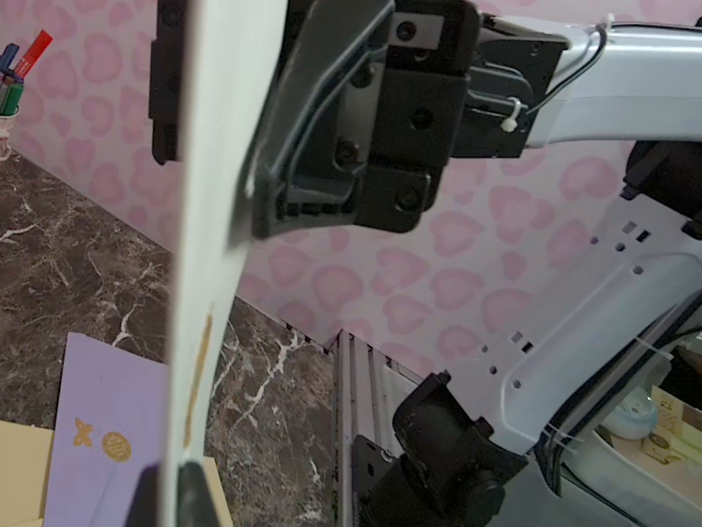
Q: Who's closer to the camera, the surface at (537, 481) or the surface at (62, 489)?
a) the surface at (62, 489)
b) the surface at (537, 481)
A: a
Q: Who's closer to the camera, the surface at (391, 162) or the surface at (622, 198)?
a) the surface at (622, 198)
b) the surface at (391, 162)
A: b
Q: Who's closer to the camera, the surface at (131, 288) or the surface at (311, 53)?
a) the surface at (311, 53)
b) the surface at (131, 288)
A: a
Q: Give me the depth of the surface at (677, 278).
a) 23 cm
b) 12 cm
c) 45 cm
A: c
Q: What's the straight distance from the surface at (131, 288) over to the surface at (311, 53)?
a) 26 cm
b) 13 cm
c) 52 cm
A: c
